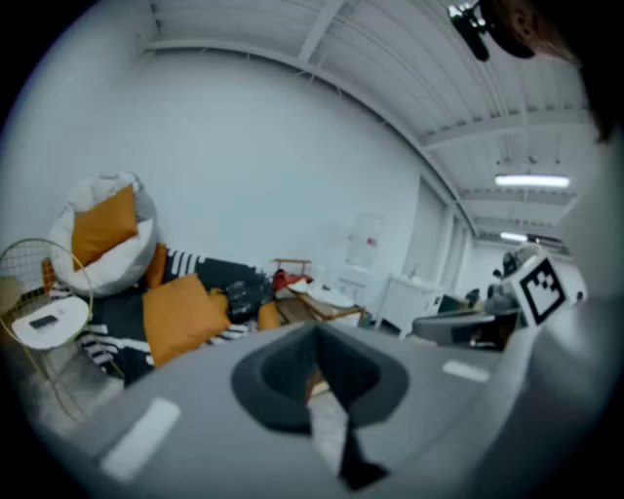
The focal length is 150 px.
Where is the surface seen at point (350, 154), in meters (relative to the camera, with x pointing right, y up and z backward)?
(0.395, 1.022, -1.394)

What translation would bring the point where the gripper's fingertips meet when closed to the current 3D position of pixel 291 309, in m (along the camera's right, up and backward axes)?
(-0.178, -0.399, -0.944)

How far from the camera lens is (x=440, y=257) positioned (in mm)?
2647

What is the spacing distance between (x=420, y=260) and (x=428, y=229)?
0.617 metres

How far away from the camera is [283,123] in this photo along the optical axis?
1.095 metres

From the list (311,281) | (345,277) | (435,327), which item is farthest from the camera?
(345,277)

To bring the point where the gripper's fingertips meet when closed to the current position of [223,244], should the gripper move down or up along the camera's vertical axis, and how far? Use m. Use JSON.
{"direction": "up", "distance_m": 0.096}

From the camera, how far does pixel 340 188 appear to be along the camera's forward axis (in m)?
1.397

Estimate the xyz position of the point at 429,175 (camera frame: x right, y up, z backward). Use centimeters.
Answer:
(206.3, 131.5, -206.0)

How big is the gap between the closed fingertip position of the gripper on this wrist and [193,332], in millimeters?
694

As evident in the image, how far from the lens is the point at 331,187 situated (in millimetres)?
1359

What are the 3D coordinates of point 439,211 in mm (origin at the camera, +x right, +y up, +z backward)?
(2656, 816, -2506)

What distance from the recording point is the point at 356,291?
1.126 m

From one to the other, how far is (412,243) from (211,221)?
2.667 m

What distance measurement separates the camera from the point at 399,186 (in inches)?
68.19

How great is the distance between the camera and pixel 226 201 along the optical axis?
102.7 centimetres

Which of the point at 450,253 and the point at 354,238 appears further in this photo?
the point at 450,253

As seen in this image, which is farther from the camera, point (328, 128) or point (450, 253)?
point (450, 253)

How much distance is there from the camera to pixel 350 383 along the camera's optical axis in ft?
0.230

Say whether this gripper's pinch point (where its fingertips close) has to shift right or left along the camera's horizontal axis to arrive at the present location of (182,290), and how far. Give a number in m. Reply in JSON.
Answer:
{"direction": "left", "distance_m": 0.725}

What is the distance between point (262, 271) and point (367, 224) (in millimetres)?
959

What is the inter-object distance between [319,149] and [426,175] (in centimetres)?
206.4

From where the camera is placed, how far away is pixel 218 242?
1.043 metres

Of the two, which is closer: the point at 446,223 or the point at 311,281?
the point at 311,281

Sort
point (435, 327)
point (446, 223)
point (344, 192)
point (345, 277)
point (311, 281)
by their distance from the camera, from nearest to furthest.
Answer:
point (435, 327), point (311, 281), point (345, 277), point (344, 192), point (446, 223)

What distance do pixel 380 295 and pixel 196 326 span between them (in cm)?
195.8

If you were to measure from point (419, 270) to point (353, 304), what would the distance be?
2149mm
